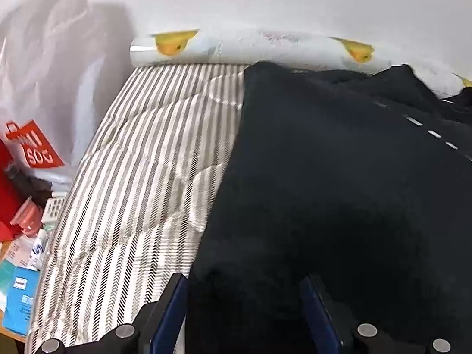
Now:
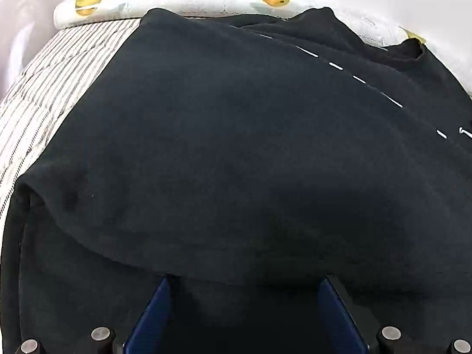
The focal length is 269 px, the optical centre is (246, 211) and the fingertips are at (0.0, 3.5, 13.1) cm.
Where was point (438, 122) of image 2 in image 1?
out of view
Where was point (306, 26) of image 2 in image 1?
[392, 84]
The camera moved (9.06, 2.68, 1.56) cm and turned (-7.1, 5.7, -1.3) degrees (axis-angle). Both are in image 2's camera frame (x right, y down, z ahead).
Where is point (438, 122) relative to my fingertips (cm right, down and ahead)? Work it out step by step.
Match in image 1: out of view, so can't triangulate
Estimated depth: about 21.0 cm
Right of the camera: about 19.5 cm
Down from the camera: about -9.1 cm
Offset = (right, down, depth) - fingertips = (19.5, -9.1, 21.0) - (0.0, 3.5, 13.1) = (19.5, -12.6, 7.9) cm
Is that point where the fingertips would close? no
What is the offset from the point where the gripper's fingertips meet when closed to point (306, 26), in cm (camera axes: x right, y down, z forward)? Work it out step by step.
Match in image 1: (392, 84)
Lens distortion: too large to triangulate
Estimated depth: about 23.7 cm
Right of the camera: about 6.6 cm
Down from the camera: about -20.3 cm
Offset = (right, down, depth) - fingertips = (6.6, -20.3, 23.7) - (0.0, 3.5, 13.1) = (6.6, -23.8, 10.6) cm
Is that point where the fingertips would close? no
